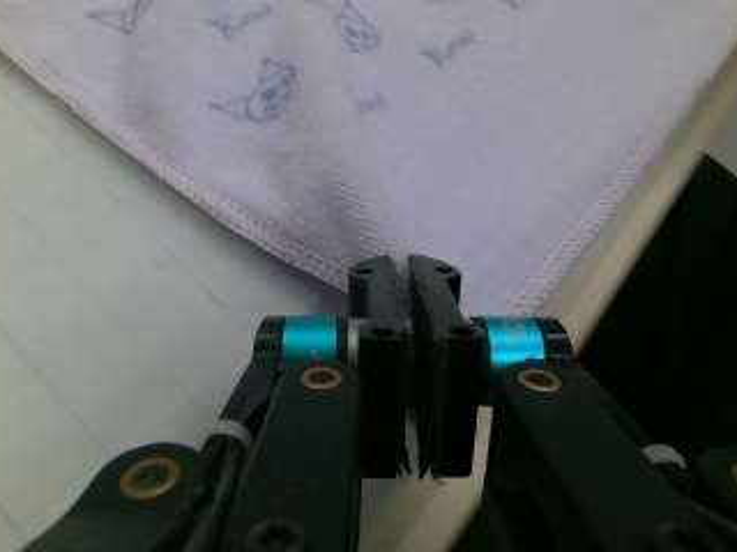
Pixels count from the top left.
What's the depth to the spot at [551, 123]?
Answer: 6.8 inches
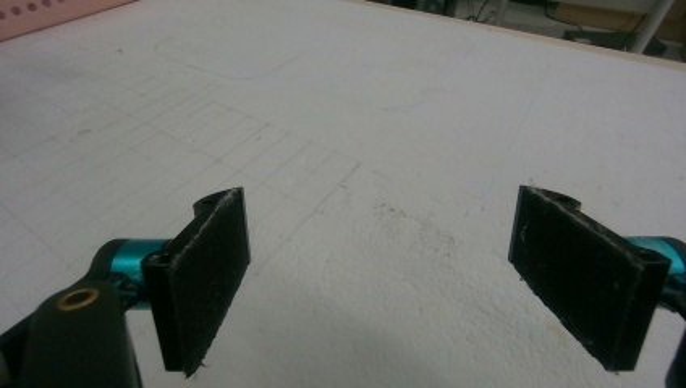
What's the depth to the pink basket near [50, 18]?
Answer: 15.4 inches
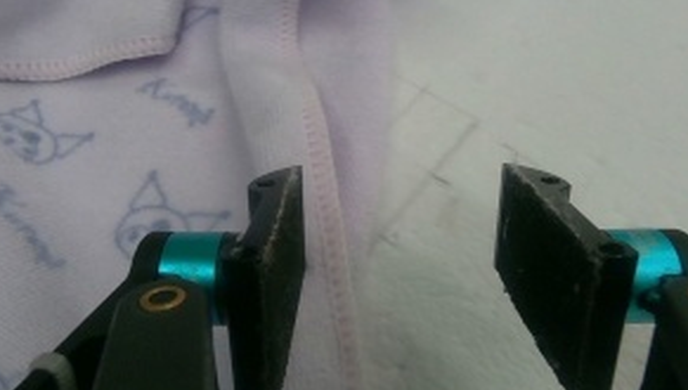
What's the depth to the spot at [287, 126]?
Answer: 4.8 inches
